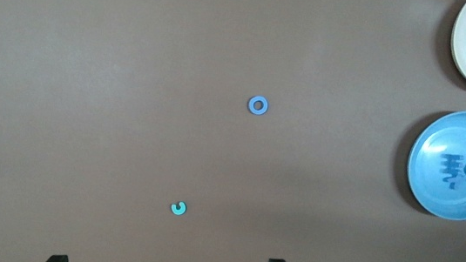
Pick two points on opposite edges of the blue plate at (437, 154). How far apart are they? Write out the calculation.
Physical size ≈ 17.4 cm
Edge pixels: (436, 120), (436, 215)
Size in pixels = 215 − 120 = 95 px
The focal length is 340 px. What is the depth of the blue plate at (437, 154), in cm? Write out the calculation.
Depth = focal length × physical size / size in pixels = 340 × 17.4 / 95 = 62.3 cm
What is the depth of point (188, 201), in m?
0.620
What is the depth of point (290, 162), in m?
0.618
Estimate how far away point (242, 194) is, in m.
0.621
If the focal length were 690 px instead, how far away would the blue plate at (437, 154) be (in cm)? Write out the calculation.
Depth = focal length × physical size / size in pixels = 690 × 17.4 / 95 = 126.4 cm
